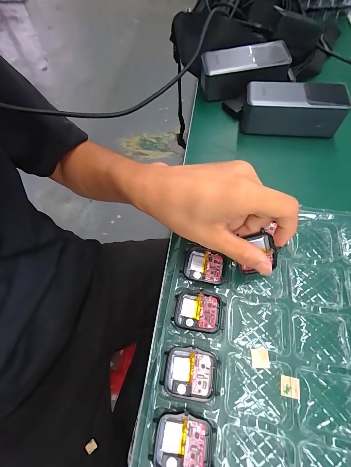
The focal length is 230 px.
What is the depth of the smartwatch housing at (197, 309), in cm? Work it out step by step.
Edge pixels: (171, 318), (221, 318)
Physical size: about 4.8 cm
Size in the image = 221 - 171 = 50 px
Depth = focal length * physical size / size in the image = 230 * 4.8 / 50 = 22.1 cm
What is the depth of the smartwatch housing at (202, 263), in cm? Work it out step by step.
Edge pixels: (184, 262), (226, 270)
Physical size: about 4.5 cm
Size in the image = sqrt((226 - 184)^2 + (270 - 262)^2) = 43 px
Depth = focal length * physical size / size in the image = 230 * 4.5 / 43 = 24.1 cm
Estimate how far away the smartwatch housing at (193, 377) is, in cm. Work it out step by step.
Edge pixels: (190, 346), (190, 399)
Physical size: about 4.6 cm
Size in the image = 399 - 346 = 53 px
Depth = focal length * physical size / size in the image = 230 * 4.6 / 53 = 20.0 cm
